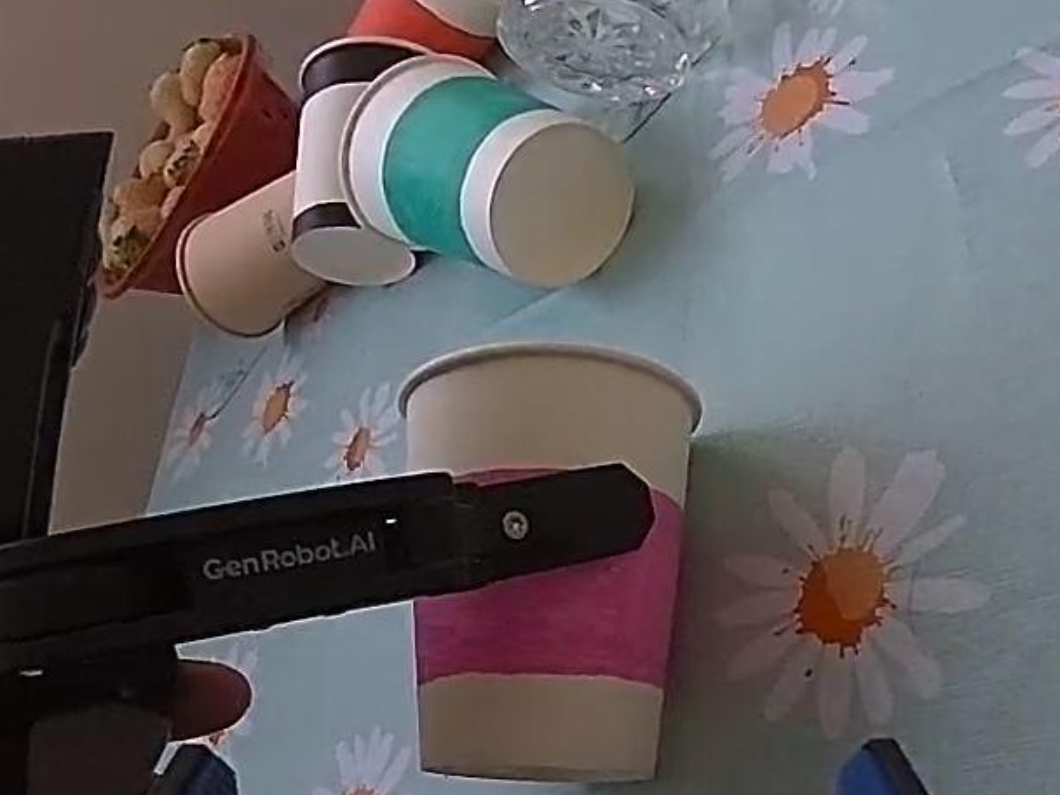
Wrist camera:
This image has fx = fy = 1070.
<question>Moving the red cup at (255, 143) and the teal-banded cup at (468, 168) only sideways so that one eclipses the other as seen from the camera, which gets eclipsed, the teal-banded cup at (468, 168) or the red cup at (255, 143)?</question>
<answer>the red cup</answer>
<question>Suppose a laser rangefinder on the camera measures both. Which reflection returns sooner, the red cup at (255, 143) or the teal-banded cup at (468, 168)?</question>
<answer>the teal-banded cup</answer>
<question>From the viewpoint of someone looking back toward the camera, is the red cup at (255, 143) left of the teal-banded cup at (468, 168)?</question>
<answer>no</answer>
<question>To get the teal-banded cup at (468, 168) sliding toward the red cup at (255, 143), which side of it do I hit, left or right, camera view?</question>
<answer>right</answer>
